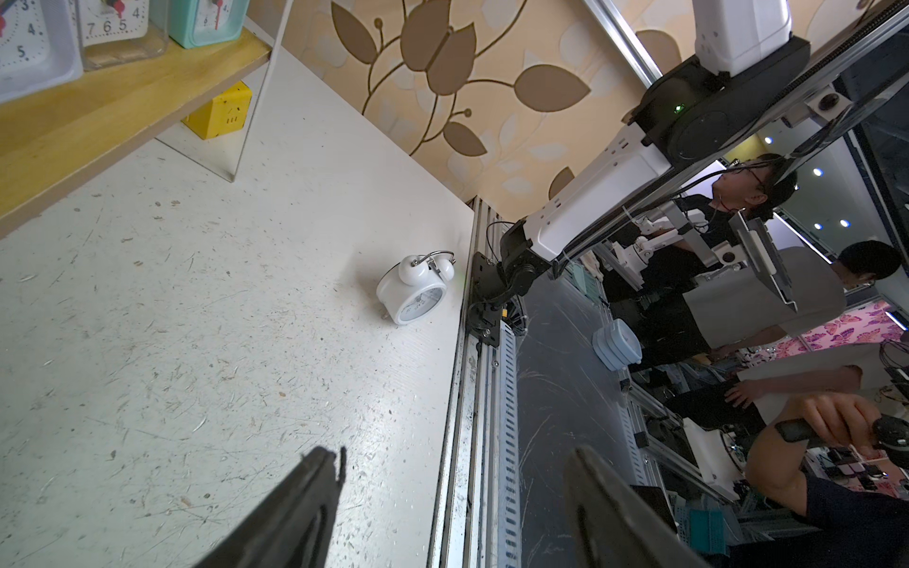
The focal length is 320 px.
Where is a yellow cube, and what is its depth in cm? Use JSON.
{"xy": [219, 119], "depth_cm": 37.8}
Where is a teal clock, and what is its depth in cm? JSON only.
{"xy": [206, 22], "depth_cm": 22.6}
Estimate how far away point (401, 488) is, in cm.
33.1
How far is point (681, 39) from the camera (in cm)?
56.7
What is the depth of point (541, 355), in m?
0.620
